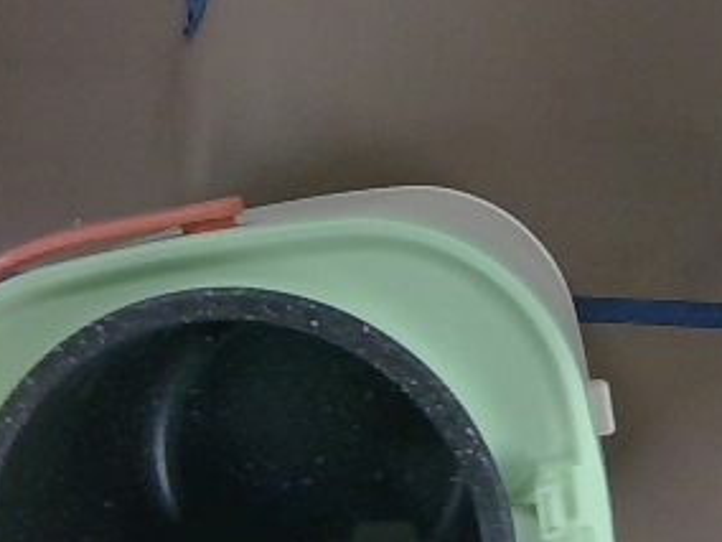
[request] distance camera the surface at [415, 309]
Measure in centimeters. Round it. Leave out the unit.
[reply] 28
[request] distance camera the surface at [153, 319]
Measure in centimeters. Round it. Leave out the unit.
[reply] 30
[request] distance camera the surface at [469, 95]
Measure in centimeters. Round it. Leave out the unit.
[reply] 45
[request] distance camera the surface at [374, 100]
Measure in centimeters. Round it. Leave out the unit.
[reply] 46
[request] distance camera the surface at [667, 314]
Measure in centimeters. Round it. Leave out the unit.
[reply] 45
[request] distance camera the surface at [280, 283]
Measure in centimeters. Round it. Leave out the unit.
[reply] 29
